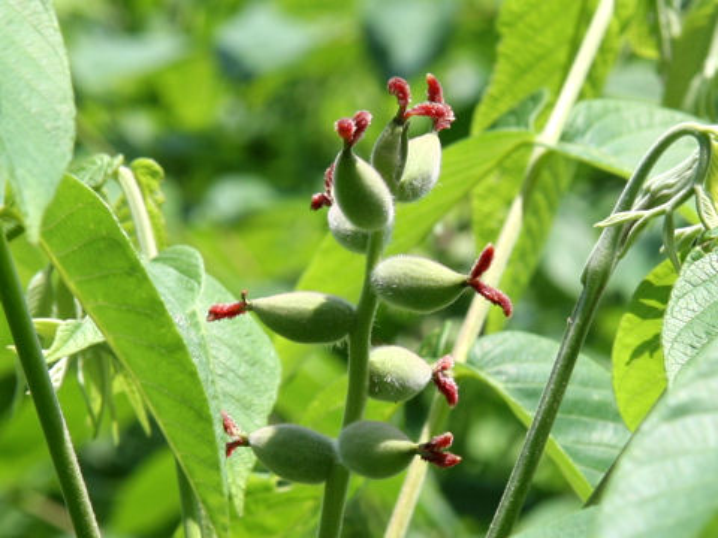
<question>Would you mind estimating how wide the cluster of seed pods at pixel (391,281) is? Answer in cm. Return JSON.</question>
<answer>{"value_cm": 3}</answer>
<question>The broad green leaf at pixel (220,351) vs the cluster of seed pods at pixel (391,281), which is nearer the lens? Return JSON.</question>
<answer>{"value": "cluster of seed pods"}</answer>
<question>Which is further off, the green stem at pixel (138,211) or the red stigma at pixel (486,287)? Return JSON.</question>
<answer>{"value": "green stem"}</answer>
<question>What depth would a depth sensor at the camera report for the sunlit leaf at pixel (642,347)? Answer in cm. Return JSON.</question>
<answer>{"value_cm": 24}</answer>
